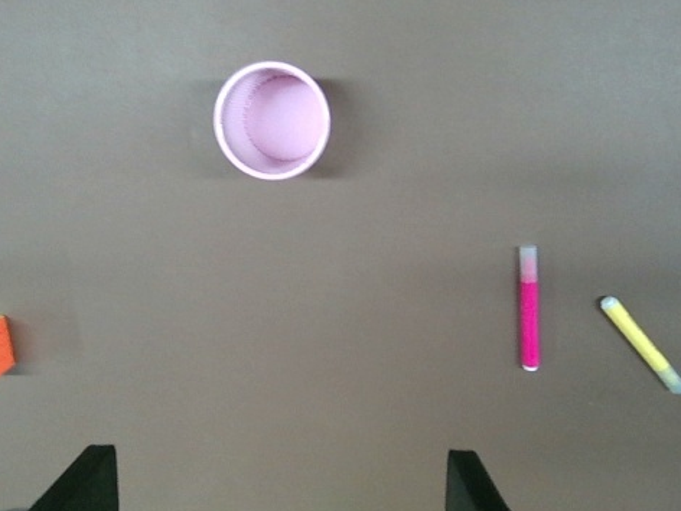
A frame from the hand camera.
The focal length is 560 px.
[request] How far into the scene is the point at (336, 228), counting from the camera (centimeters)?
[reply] 55.7 centimetres.
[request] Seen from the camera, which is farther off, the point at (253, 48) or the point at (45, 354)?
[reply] The point at (45, 354).
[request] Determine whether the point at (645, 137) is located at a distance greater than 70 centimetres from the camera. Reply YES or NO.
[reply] NO.
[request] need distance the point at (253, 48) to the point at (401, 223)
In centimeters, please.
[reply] 21.5 centimetres.
